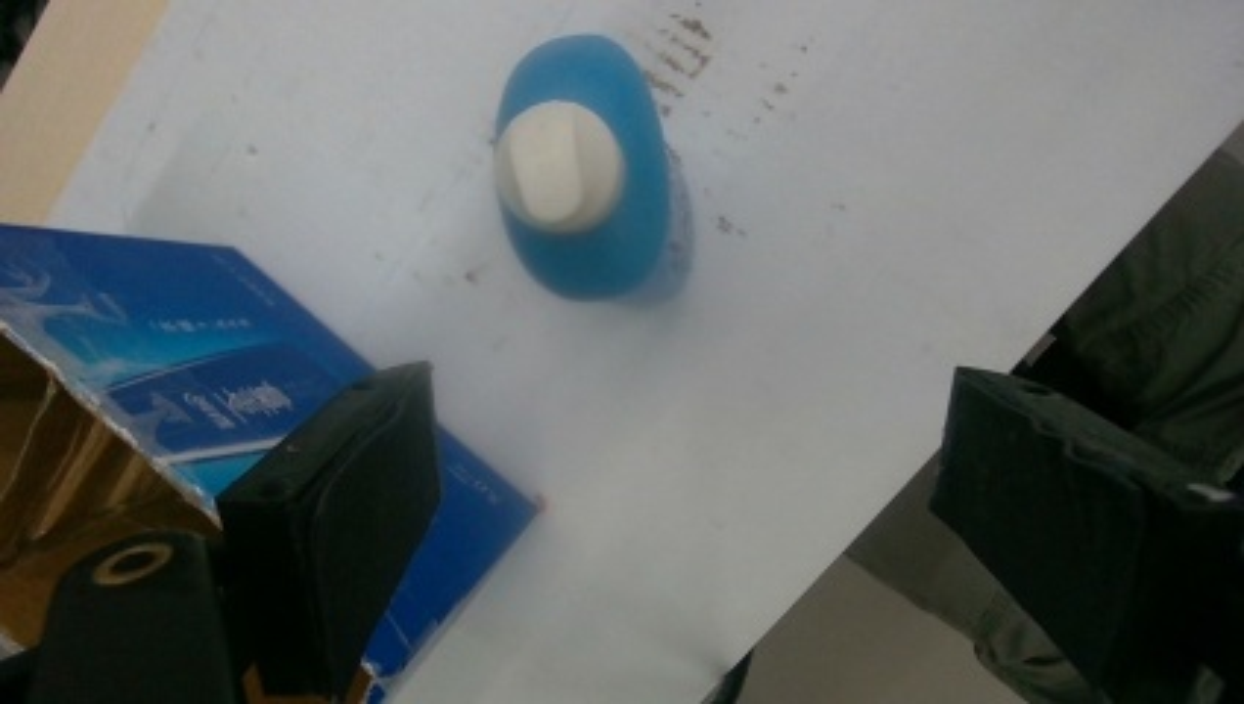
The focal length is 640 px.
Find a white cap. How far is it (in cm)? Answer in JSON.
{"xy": [558, 154], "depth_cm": 15.3}
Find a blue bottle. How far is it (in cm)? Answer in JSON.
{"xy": [588, 180], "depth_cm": 15.5}
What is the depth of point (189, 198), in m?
0.387
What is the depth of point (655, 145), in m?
0.185
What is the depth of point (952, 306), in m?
0.327
